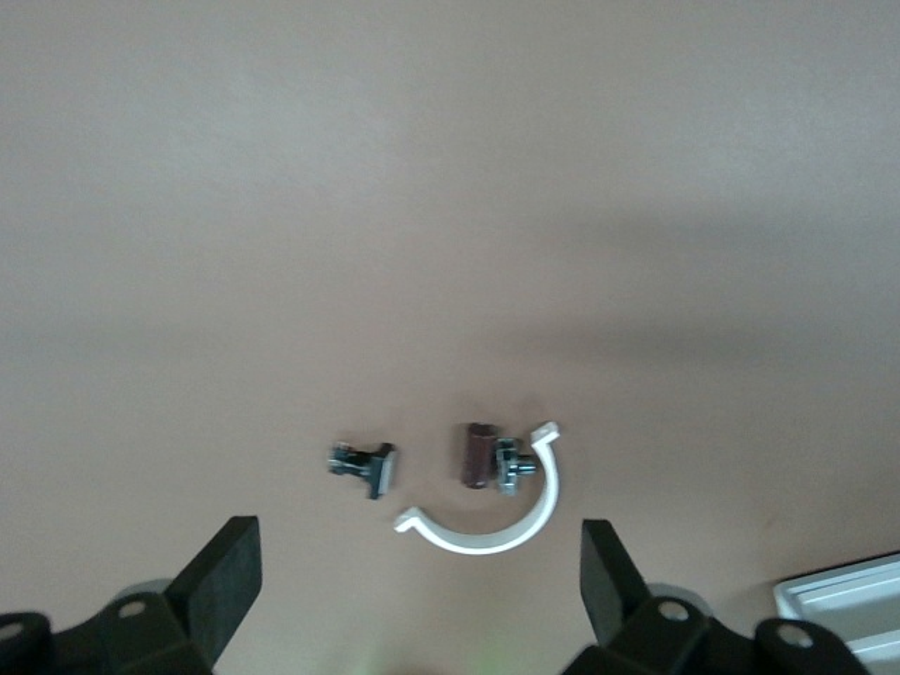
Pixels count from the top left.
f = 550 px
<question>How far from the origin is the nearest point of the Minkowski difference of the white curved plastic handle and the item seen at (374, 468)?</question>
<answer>37 millimeters.</answer>
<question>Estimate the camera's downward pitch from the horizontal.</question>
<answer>74 degrees.</answer>
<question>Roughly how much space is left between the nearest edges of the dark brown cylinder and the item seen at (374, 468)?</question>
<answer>70 millimeters.</answer>
